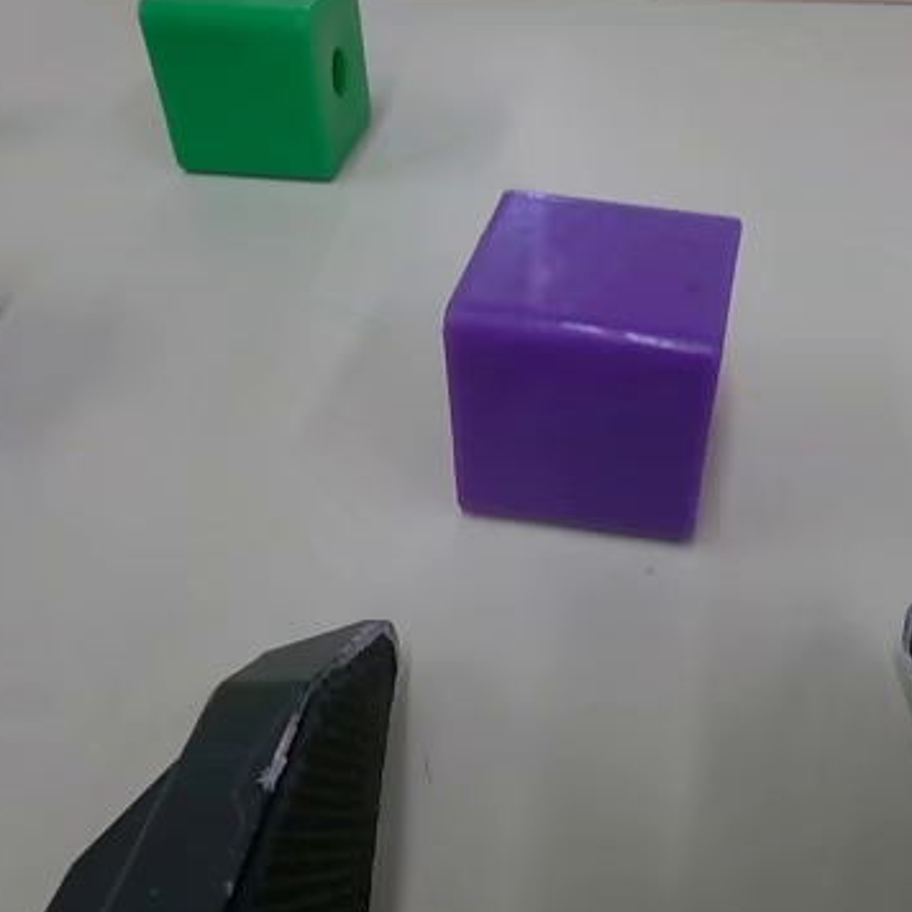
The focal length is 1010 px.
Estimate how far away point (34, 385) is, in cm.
13.8
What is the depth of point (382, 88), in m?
0.202
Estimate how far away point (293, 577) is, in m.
0.115
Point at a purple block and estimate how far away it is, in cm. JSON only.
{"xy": [587, 311], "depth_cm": 10.3}
